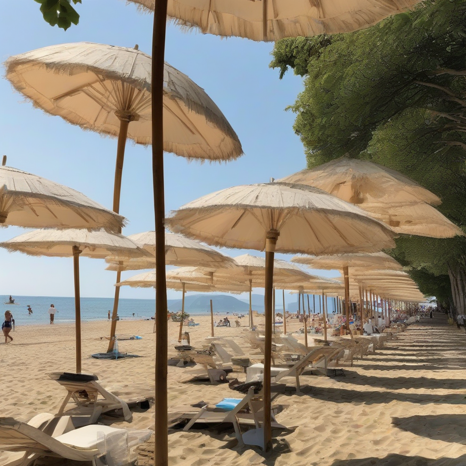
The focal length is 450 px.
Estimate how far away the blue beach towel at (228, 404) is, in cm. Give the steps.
Endpoints: (215, 405), (242, 399)
Real size ≈ 31.9 cm
Size in pixels = √((242 - 215)² + (405 - 399)²) = 28 px
Depth = focal length × real size / size in pixels = 450 × 31.9 / 28 = 512.7 cm
